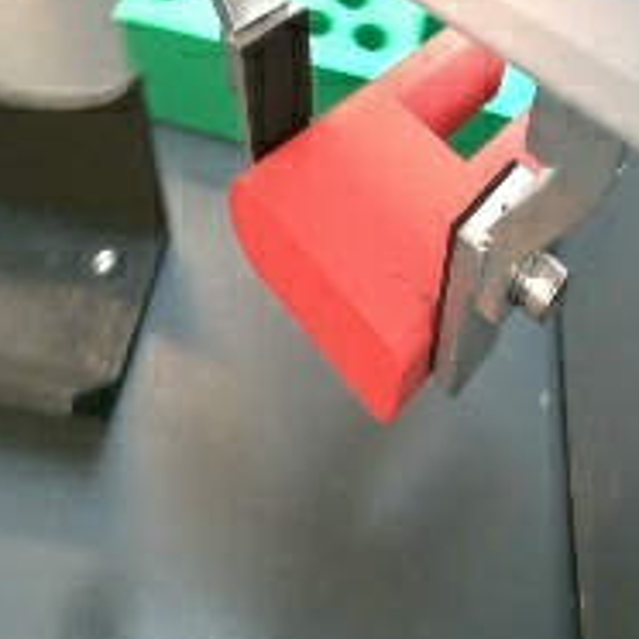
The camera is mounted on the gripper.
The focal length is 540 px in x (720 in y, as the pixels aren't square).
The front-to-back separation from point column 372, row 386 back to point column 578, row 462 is 9cm.
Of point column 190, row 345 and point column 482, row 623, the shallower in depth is point column 482, row 623.
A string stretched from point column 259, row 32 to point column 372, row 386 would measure 8cm.
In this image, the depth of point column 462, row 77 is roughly 18cm.
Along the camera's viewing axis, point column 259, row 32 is 15cm out.
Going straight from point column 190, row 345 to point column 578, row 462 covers 18cm.
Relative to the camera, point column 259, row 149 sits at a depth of 16cm.
